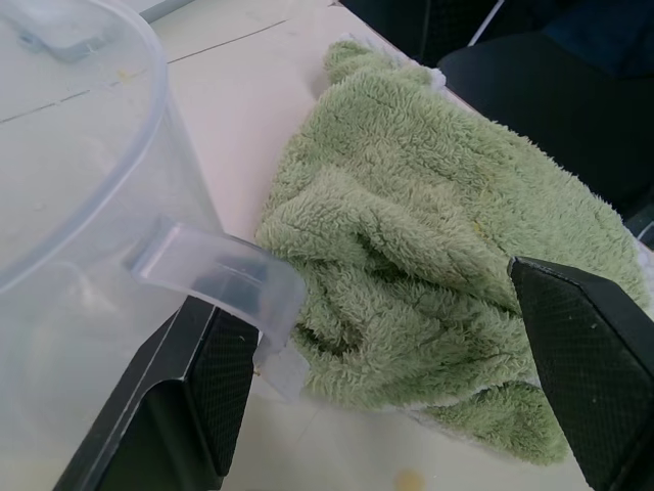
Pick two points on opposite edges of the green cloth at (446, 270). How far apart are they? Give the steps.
True span: about 10.2 cm
Edge pixels: (386, 407), (509, 128)
Apparent span = sqrt((509 - 386)^2 + (407 - 128)^2) = 305 px
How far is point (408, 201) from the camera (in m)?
0.12
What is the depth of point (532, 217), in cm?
12.9
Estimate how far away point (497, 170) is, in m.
0.13
